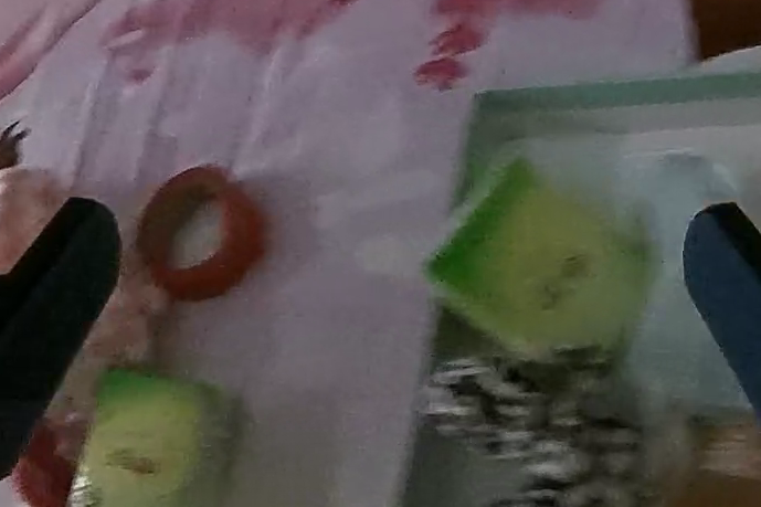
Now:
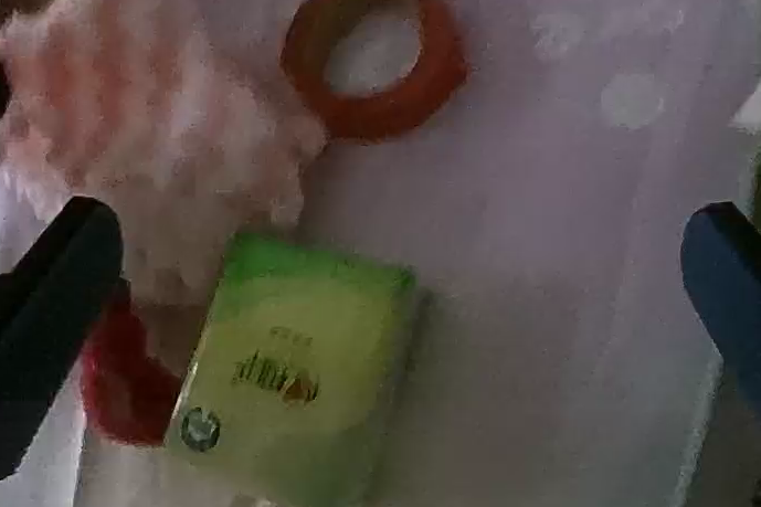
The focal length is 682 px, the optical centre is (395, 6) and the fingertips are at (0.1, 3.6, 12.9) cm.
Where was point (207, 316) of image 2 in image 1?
[90, 425]
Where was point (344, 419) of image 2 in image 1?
[174, 484]
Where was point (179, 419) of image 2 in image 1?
[77, 493]
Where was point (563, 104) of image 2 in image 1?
[331, 262]
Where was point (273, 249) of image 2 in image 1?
[129, 378]
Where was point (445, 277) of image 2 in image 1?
[249, 392]
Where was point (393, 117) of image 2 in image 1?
[211, 283]
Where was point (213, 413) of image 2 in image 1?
[97, 487]
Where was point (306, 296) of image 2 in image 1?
[148, 406]
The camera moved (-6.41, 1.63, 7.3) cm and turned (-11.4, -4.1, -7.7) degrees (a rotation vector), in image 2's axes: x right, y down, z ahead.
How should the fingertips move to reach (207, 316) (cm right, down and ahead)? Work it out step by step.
Match in image 1: (90, 425)
Lens distortion: too large to triangulate
Depth by eye ≈ 14.9 cm
Right of the camera ≈ -4.6 cm
Down from the camera ≈ 7.5 cm
From the fingertips = (right, down, depth) − fingertips = (-4.6, 7.5, 14.9) − (0.1, 3.6, 12.9) = (-4.7, 3.9, 2.0) cm
Would the fingertips close on that exact spot? no
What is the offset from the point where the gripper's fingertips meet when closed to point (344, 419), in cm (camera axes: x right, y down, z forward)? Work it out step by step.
Match in image 1: (174, 484)
Lens distortion: too large to triangulate
Depth by eye ≈ 13.0 cm
Right of the camera ≈ -1.1 cm
Down from the camera ≈ 9.1 cm
From the fingertips = (right, down, depth) − fingertips = (-1.1, 9.1, 13.0) − (0.1, 3.6, 12.9) = (-1.2, 5.5, 0.1) cm
Would the fingertips close on that exact spot? no
